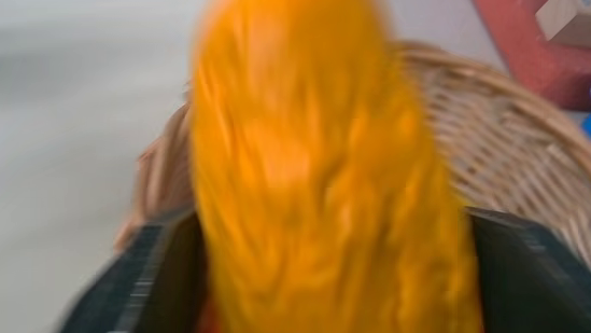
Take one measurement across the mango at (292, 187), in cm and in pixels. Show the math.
Real size ~ 4.9 cm
Edges: (196, 200), (447, 167)
Size in pixels = sqrt((447 - 196)**2 + (200 - 167)**2) = 253 px
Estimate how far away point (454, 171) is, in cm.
24.4
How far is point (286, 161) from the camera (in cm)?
7.5
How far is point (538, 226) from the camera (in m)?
0.078
